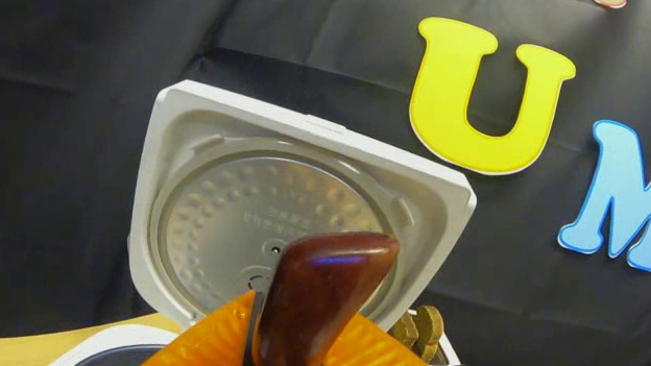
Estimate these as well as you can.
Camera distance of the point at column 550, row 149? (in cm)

55.5 centimetres

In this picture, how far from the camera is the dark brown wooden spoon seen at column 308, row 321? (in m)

0.072 metres

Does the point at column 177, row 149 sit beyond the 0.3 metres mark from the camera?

No

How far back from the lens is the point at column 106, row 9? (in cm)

49.8 centimetres

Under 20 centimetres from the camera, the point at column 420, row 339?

No

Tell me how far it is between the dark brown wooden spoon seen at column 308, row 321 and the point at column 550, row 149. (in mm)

668 millimetres

